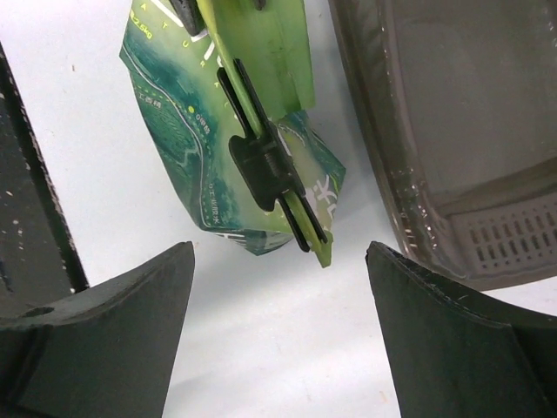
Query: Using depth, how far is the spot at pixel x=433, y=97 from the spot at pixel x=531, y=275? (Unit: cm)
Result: 19.8 centimeters
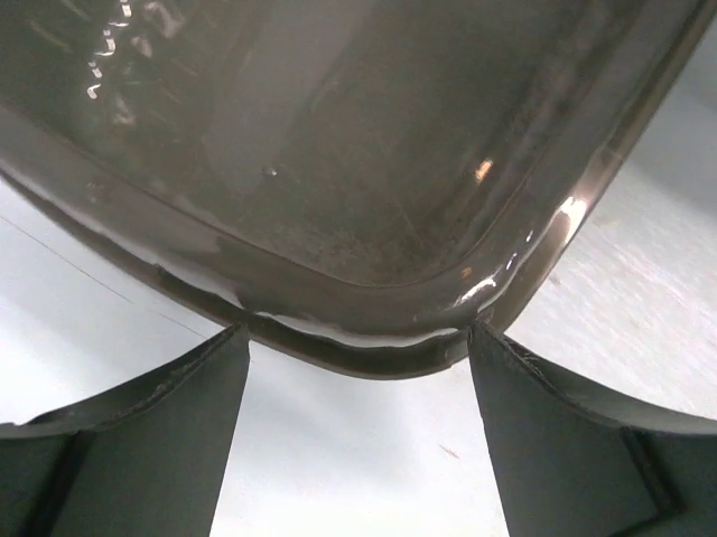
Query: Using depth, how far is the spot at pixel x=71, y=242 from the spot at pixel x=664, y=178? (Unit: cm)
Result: 31.3 centimeters
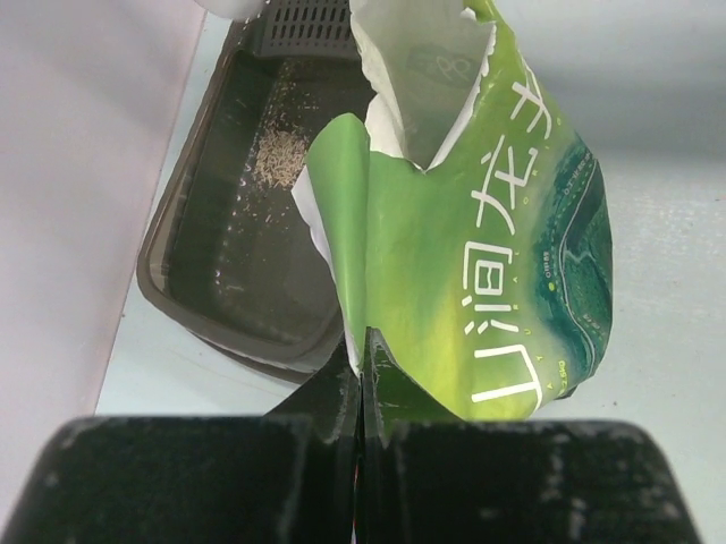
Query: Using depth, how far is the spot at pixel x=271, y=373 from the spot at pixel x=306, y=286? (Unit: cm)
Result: 10.3 centimeters
